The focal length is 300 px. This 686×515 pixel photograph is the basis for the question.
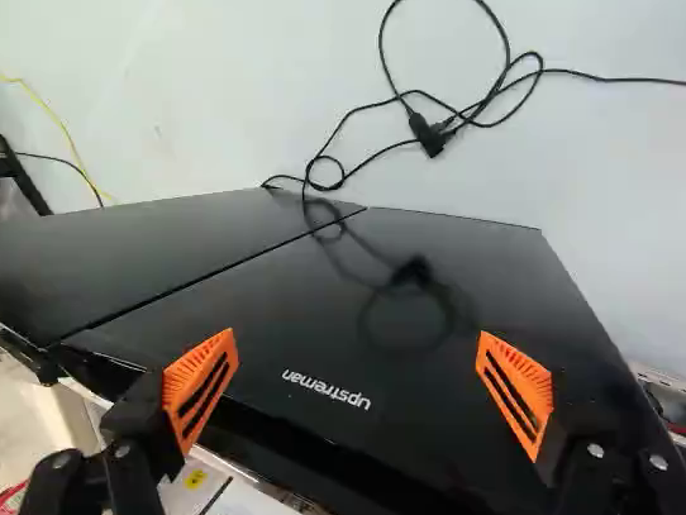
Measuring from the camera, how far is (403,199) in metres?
0.902

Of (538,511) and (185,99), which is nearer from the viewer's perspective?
(538,511)

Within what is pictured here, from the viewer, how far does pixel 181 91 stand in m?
1.128

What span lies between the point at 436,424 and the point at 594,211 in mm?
791

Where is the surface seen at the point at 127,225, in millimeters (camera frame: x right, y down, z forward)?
(-375, -55, 544)

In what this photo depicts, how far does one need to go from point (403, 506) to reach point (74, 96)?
192.7 cm

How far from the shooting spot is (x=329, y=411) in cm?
19.2

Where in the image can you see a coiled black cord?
(429, 134)

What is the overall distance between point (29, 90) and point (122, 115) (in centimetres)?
69.5

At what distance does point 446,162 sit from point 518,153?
0.175 meters

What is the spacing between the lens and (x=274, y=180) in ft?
3.518

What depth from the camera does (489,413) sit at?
0.635 ft

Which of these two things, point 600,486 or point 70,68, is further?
point 70,68

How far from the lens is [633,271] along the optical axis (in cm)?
70.2

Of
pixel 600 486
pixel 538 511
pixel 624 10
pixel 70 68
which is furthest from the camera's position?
pixel 70 68

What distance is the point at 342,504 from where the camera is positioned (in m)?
0.159

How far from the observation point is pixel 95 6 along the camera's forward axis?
46.56 inches

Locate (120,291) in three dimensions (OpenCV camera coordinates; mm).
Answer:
(-238, 37, 332)
